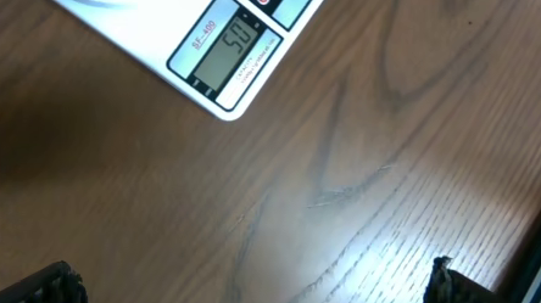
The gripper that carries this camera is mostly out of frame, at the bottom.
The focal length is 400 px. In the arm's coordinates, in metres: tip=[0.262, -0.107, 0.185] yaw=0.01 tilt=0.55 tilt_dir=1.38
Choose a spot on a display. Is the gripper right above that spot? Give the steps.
Display: pixel (229, 48)
Going straight down, the gripper lands at: (223, 218)
Gap right in the image ≈ 0.002 m
Gap up in the image ≈ 0.120 m
Image right, in the arm's axes = (cos(yaw), sin(yaw)) = (cos(0.01), sin(0.01)) = (1.000, 0.010)
Image up, in the arm's axes = (-sin(yaw), cos(yaw)) = (-0.010, 1.000)
Move = gap right × image right + gap up × image up = 0.002 × (1.000, 0.010) + 0.120 × (-0.010, 1.000) = (0.001, 0.120) m
Target = tip + move = (0.262, -0.107) + (0.001, 0.120) = (0.263, 0.013) m
Length of the move = √(0.001² + 0.120²) = 0.120 m
Lined up (within 0.02 m)? 0.120 ≥ 0.02, so no
